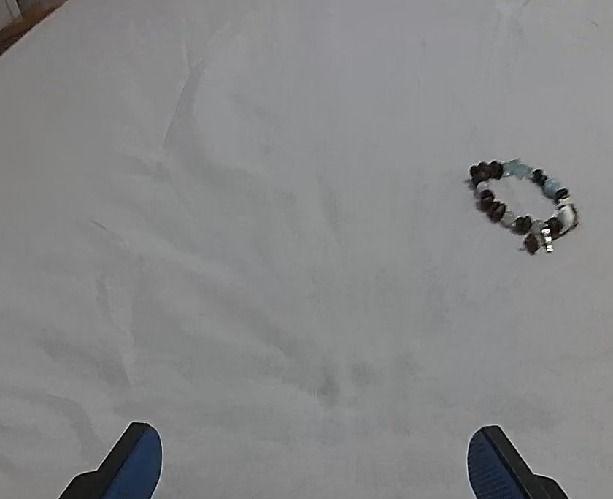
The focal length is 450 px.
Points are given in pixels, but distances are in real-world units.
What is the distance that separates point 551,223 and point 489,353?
9.6 cm

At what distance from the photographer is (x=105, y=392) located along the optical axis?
205 millimetres

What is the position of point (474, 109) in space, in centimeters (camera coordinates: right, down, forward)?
(13.4, -11.6, 33.4)

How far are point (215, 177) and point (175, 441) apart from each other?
18.1cm

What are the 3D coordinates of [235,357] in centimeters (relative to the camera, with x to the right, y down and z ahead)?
(-3.5, 5.2, 21.2)

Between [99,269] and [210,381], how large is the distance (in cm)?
11.5

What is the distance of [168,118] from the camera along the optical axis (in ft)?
1.221

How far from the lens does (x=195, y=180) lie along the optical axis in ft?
1.005

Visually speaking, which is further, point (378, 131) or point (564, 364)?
point (378, 131)

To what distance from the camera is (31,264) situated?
0.278 meters

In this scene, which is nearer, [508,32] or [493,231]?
[493,231]

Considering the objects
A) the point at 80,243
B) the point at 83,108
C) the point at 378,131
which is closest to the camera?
the point at 80,243

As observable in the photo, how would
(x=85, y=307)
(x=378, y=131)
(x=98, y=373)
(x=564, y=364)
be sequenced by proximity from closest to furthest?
(x=564, y=364) → (x=98, y=373) → (x=85, y=307) → (x=378, y=131)

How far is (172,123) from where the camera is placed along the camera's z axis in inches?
14.40

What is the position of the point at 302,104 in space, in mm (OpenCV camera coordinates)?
(-3, -119, 357)

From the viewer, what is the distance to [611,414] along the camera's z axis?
0.166 meters

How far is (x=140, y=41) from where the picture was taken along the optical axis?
544mm

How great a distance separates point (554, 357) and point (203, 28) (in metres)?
0.547

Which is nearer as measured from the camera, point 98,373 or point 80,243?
point 98,373

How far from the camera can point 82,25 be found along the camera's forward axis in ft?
2.293

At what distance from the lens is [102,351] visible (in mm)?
222

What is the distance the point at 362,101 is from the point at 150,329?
0.794 ft

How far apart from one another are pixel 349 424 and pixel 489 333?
0.269 feet
